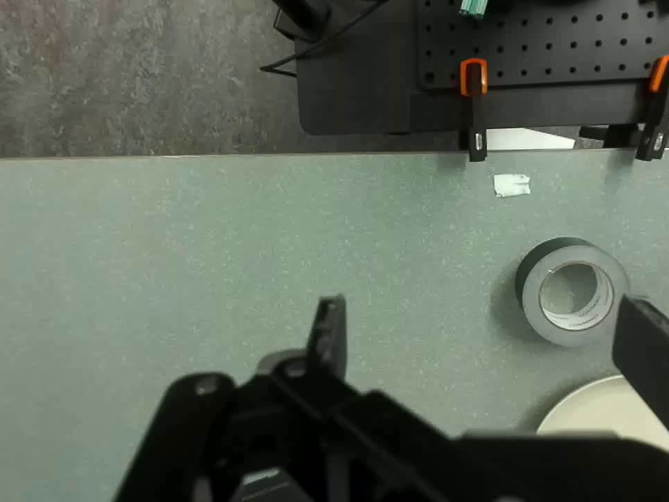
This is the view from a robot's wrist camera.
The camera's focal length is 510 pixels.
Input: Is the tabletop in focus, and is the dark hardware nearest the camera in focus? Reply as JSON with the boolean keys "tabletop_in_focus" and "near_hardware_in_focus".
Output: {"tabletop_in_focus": true, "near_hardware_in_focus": false}
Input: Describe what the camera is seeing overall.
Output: The camera looks down at a pale green-grey speckled tabletop with a roll of tape, a small white scrap and part of a pale round object on it. Beyond the table's edge is a dark platform with a perforated surface and black-and-orange clamps. Dark, blurry parts of what looks like the gripper fill the bottom of the view.
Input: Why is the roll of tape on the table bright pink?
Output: It isn't pink; it's grey.
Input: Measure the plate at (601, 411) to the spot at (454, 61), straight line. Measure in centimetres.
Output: About 46.3 centimetres, straight-line.
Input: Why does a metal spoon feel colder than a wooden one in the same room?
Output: Metal conducts heat away from your hand faster than wood does.
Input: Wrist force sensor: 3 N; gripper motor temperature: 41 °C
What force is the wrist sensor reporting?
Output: The wrist force sensor reports 3 N.
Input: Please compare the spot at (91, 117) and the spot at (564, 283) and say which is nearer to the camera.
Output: The spot at (564, 283), I think.
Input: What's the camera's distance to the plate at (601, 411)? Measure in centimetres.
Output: Somewhere near 61.8 centimetres.
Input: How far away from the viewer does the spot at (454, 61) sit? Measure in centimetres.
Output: I'd say 54.6 centimetres.
